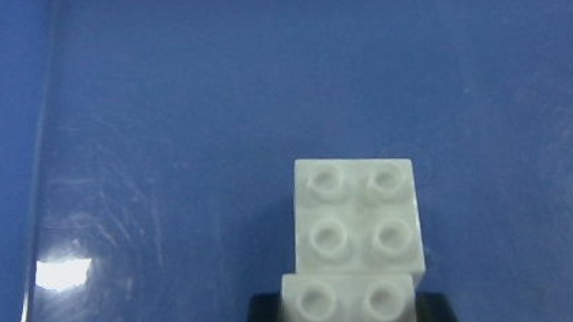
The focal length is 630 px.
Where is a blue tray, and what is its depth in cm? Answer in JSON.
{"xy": [491, 2], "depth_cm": 23.5}
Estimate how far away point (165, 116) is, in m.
0.203
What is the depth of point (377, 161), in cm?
17.0
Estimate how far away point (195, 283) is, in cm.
17.2
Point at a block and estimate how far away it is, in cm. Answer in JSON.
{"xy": [358, 221], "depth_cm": 16.1}
